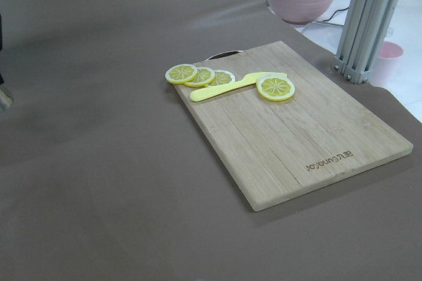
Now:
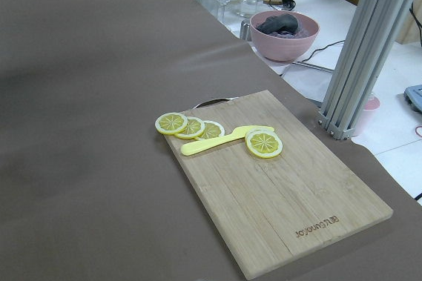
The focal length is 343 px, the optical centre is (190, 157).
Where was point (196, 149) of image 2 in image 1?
[206, 95]
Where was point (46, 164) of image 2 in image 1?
[59, 115]
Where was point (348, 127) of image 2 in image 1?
[365, 69]
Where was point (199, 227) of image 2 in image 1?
[207, 166]
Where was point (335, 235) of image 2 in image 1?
[348, 168]
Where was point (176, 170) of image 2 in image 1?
[185, 117]
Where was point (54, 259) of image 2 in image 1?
[64, 195]
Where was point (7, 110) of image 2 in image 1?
[24, 71]
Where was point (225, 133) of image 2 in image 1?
[236, 80]
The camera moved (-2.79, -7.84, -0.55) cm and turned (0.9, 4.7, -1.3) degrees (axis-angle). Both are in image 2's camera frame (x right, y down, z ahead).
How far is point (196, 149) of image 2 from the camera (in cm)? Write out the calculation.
Same point in image 1: (206, 95)
Lens distortion: small
Corrected for the turn = (206, 95) rotated by (-0.9, -4.7, 1.3) degrees = (179, 101)
Shift in y = 101 - 149 = -48 px
Pixels from centre = 101 - 157 = -56 px
Depth = (focal length * move down - pixels from centre * move ahead) / shift = (343 * (-7.84) - (-56) * (-0.55)) / (-48) = (-2689.12 - 30.8) / (-48) = -2719.92 / (-48) = 56.7 cm
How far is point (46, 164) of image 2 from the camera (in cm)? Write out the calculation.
Same point in image 1: (59, 115)
Lens distortion: small
Corrected for the turn = (59, 115) rotated by (-0.9, -4.7, 1.3) degrees = (27, 116)
Shift in y = 116 - 164 = -48 px
Pixels from centre = 116 - 157 = -41 px
Depth = (focal length * move down - pixels from centre * move ahead) / shift = (343 * (-7.84) - (-41) * (-0.55)) / (-48) = (-2689.12 - 22.55) / (-48) = -2711.67 / (-48) = 56.5 cm
